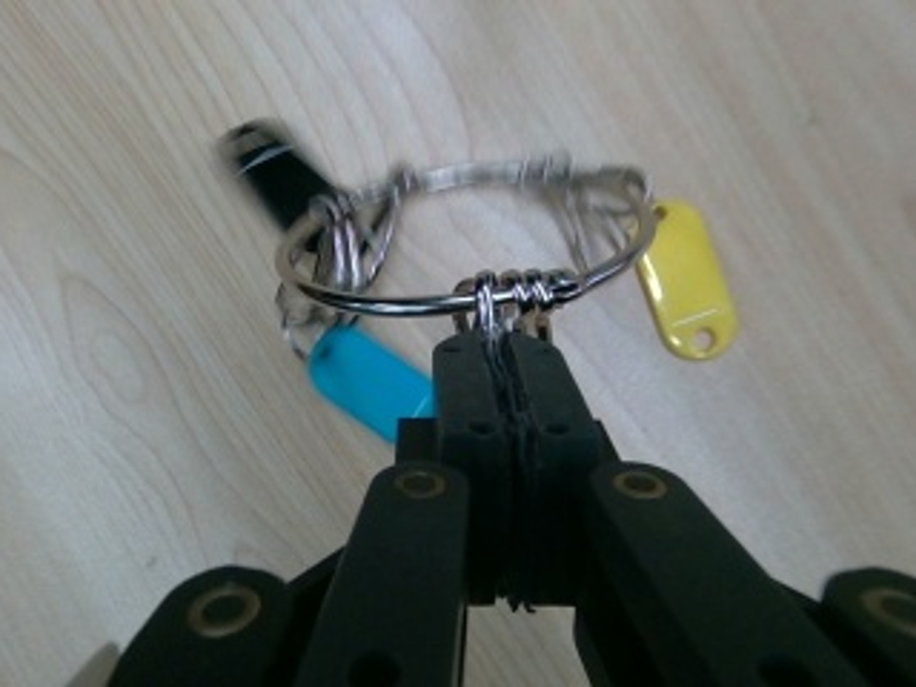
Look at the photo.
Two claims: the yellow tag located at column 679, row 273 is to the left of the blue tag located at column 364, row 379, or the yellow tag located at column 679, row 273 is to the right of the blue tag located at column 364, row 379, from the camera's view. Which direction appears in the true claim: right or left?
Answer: Right.
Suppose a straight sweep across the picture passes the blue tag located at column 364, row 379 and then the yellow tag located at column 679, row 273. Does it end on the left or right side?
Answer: Right.
